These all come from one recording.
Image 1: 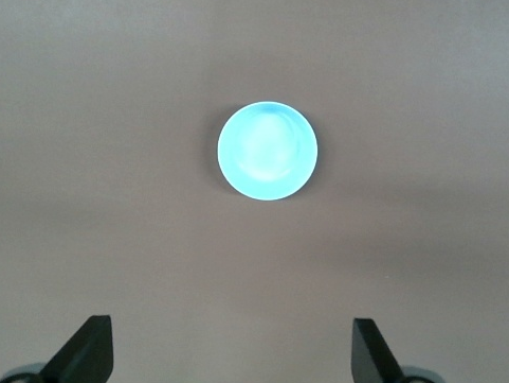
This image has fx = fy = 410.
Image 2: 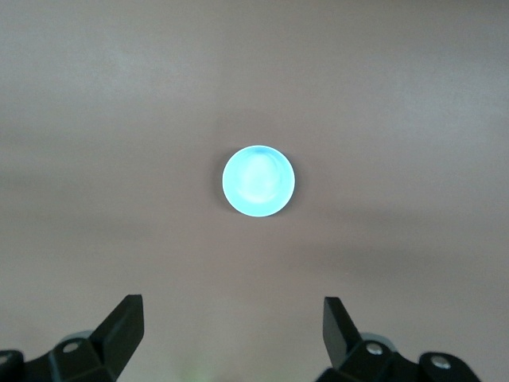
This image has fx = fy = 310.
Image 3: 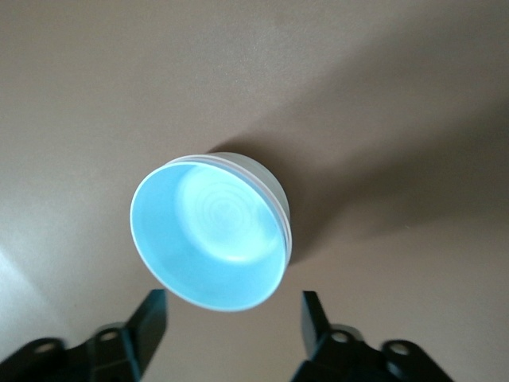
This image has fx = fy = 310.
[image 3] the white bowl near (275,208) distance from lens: 20.2 cm
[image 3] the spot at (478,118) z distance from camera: 18.6 cm
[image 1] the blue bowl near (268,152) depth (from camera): 52.3 cm
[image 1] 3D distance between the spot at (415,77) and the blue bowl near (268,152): 20.4 cm
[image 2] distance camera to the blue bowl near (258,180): 54.2 cm
